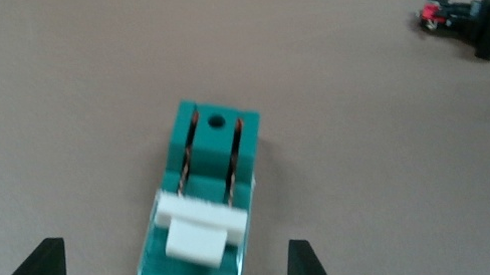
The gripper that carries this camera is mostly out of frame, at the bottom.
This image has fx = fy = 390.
* **fingertip line-up move for the switch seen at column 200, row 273:** 1 centimetre right, 0 centimetres down.
